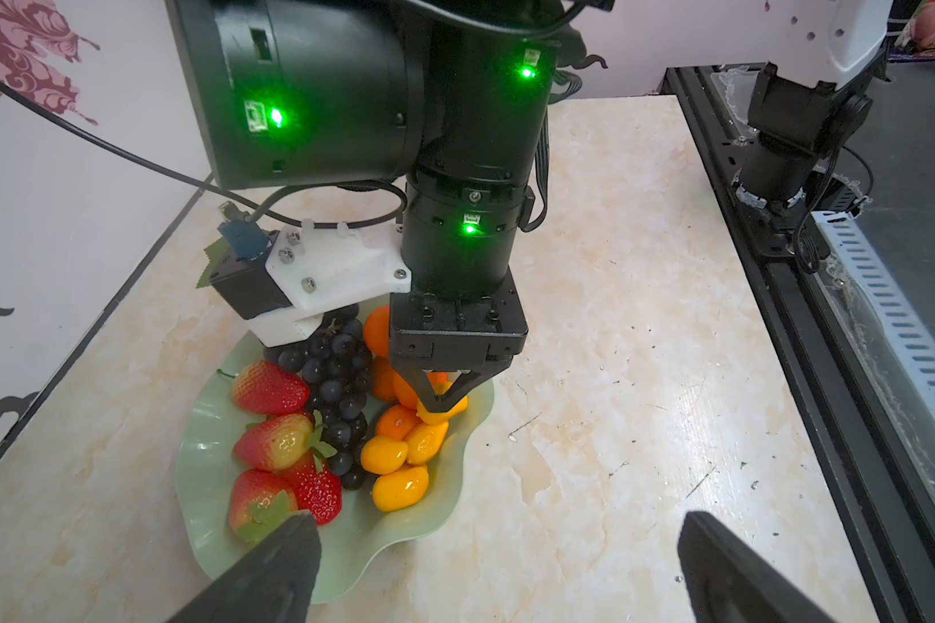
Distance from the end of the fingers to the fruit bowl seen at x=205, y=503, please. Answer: 25.9 centimeters
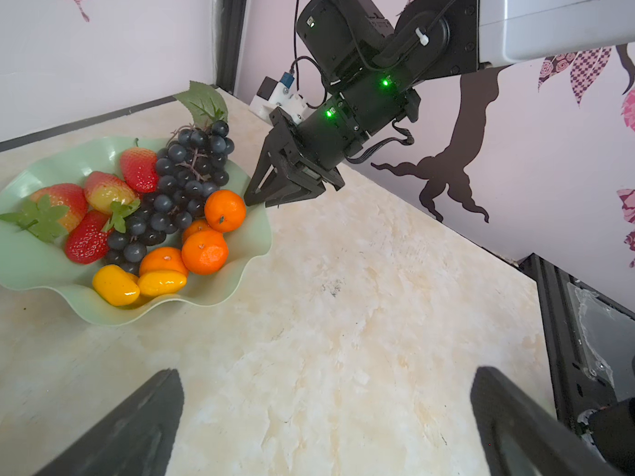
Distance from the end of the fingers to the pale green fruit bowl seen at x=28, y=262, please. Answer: 26.9 centimeters
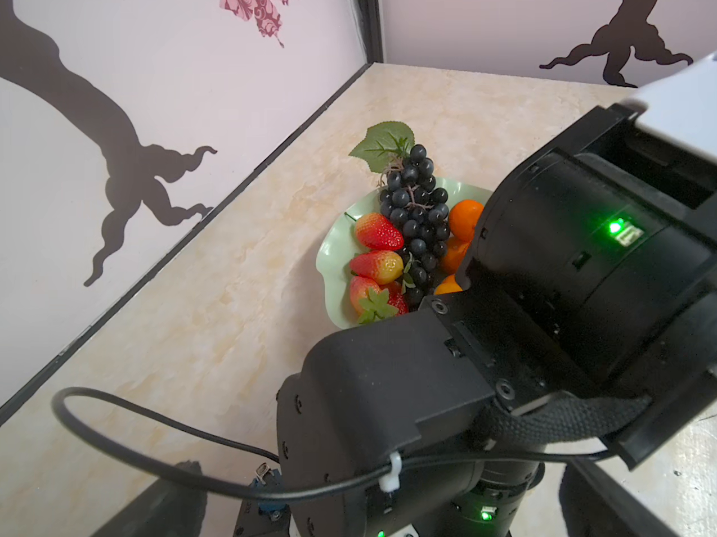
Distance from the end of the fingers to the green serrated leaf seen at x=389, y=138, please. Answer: 38.9 centimeters
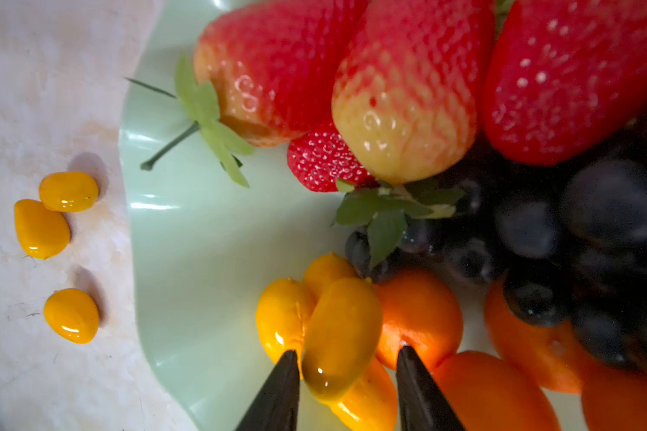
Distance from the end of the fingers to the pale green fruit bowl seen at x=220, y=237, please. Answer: 6.8 centimeters
